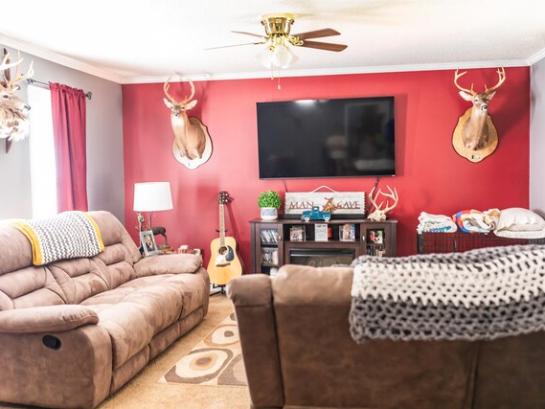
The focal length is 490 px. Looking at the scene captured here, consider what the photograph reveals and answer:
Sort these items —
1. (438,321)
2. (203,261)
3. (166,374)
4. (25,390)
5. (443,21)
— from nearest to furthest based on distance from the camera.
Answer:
(438,321) < (25,390) < (166,374) < (443,21) < (203,261)

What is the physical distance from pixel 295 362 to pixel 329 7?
2.48 meters

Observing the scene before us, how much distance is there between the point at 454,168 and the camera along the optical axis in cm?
533

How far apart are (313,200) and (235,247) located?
1015mm

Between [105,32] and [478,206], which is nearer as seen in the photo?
[105,32]

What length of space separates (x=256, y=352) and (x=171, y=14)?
101 inches

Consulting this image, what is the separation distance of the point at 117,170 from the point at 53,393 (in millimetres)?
3481

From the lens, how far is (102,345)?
2622mm

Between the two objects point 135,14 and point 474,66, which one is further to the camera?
point 474,66

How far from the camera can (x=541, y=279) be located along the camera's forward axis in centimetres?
176

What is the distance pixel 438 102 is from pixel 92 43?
11.5 ft

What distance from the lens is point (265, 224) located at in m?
5.19

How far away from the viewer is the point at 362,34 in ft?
13.5

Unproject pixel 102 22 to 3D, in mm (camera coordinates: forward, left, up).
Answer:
(3653, 1256, 1348)

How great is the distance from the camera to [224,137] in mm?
5667

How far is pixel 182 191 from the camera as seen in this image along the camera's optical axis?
578cm

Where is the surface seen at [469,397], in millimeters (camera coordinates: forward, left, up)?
(1916, -766, -747)

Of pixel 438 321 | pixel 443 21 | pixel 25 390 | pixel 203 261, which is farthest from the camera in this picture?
pixel 203 261

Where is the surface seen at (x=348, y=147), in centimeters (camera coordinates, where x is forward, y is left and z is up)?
(540, -83, 63)

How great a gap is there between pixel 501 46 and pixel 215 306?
3.66 meters

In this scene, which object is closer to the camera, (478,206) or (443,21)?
(443,21)

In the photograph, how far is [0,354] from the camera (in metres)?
2.64

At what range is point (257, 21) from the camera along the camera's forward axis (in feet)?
12.2
